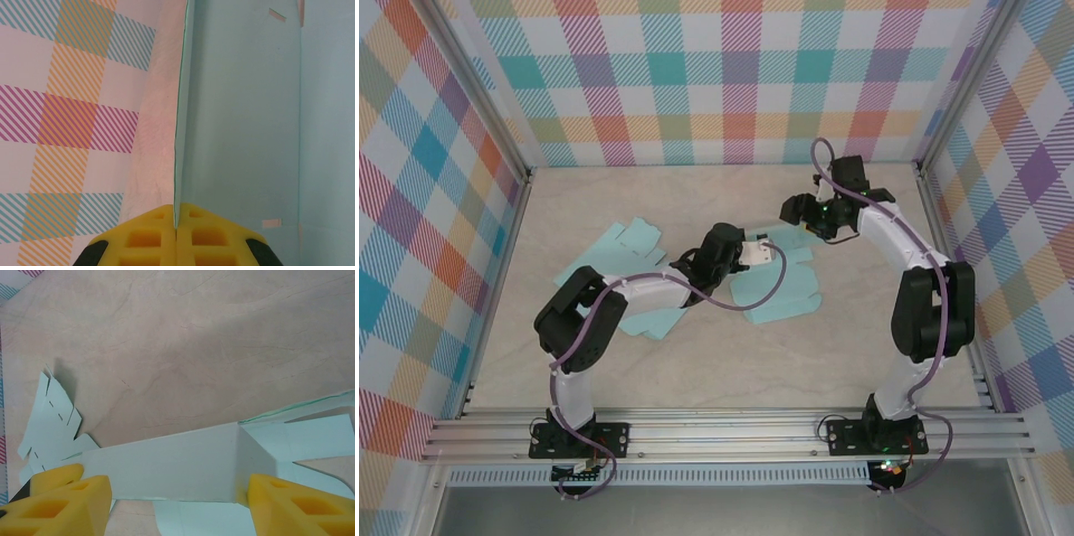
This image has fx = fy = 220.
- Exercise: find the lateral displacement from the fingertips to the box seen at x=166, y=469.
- 0.6 centimetres to the left
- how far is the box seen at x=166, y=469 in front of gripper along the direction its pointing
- 2.0 centimetres
